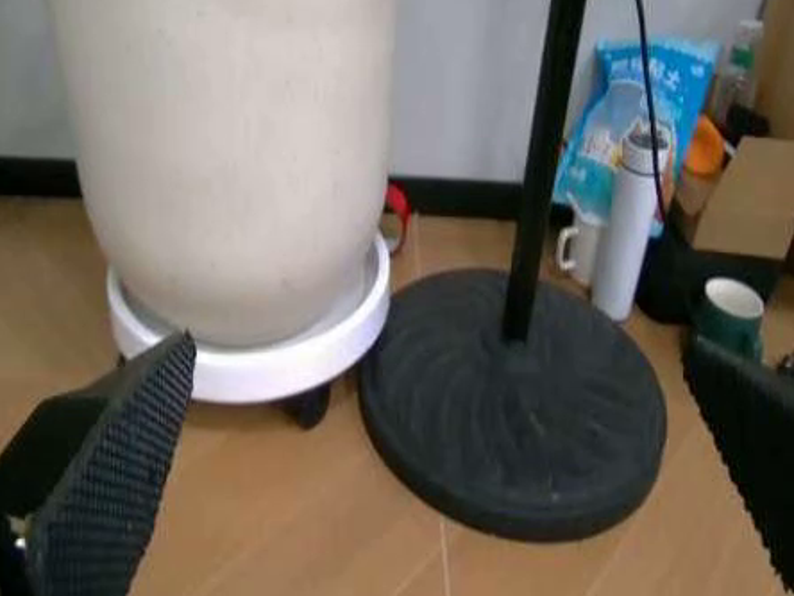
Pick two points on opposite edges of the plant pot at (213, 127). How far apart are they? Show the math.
Physical size ≈ 34.8 cm
Endpoints: (74, 127), (388, 127)
Size in the image = 388 − 74 = 314 px
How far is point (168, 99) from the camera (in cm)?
54.8
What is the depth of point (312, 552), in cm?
65.0
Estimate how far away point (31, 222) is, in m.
1.093
